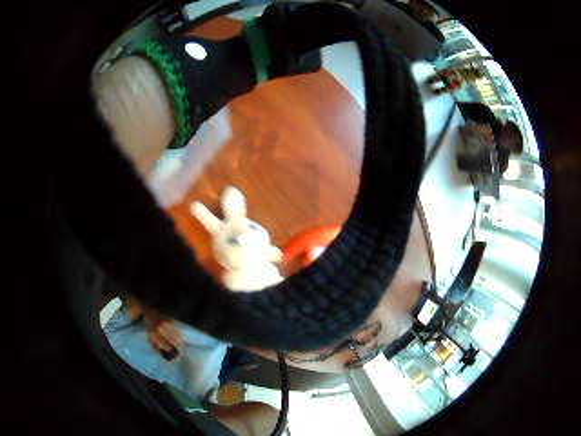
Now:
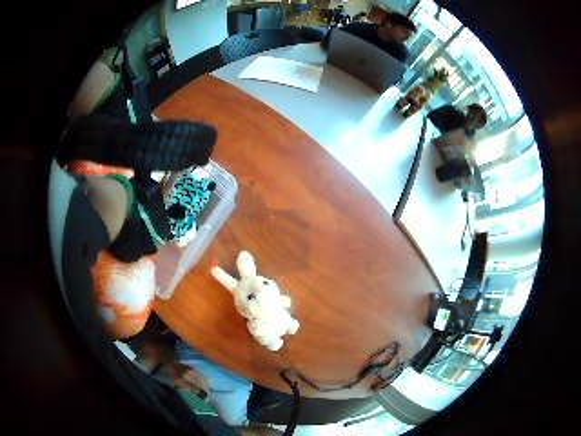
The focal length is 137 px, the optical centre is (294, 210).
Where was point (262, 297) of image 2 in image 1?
[246, 243]
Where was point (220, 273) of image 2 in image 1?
[202, 211]
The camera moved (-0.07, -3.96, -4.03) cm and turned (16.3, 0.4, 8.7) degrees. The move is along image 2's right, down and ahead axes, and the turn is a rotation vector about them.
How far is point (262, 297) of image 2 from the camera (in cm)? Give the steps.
In image 1: (246, 243)
Lens distortion: too large to triangulate
Depth by eye ≈ 16.2 cm
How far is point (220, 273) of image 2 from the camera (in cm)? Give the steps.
In image 1: (202, 211)
Lens distortion: too large to triangulate
Depth by eye ≈ 20.4 cm
